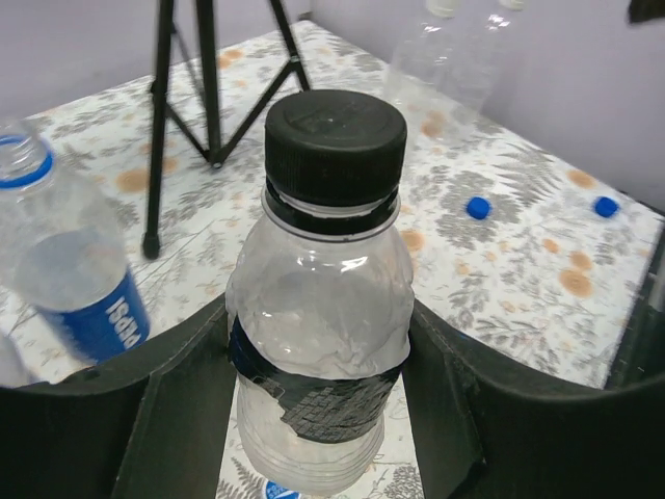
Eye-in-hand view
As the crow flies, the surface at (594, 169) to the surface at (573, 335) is 36.7 centimeters.
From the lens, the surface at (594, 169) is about 66.0 centimeters away.
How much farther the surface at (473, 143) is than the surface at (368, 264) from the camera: 52.7 centimeters.
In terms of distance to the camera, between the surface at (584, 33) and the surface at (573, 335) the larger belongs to the surface at (584, 33).
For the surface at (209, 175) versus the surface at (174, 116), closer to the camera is the surface at (174, 116).
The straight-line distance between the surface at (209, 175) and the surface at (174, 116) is 11.5 centimeters.
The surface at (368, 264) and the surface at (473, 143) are 59.5 centimeters apart.
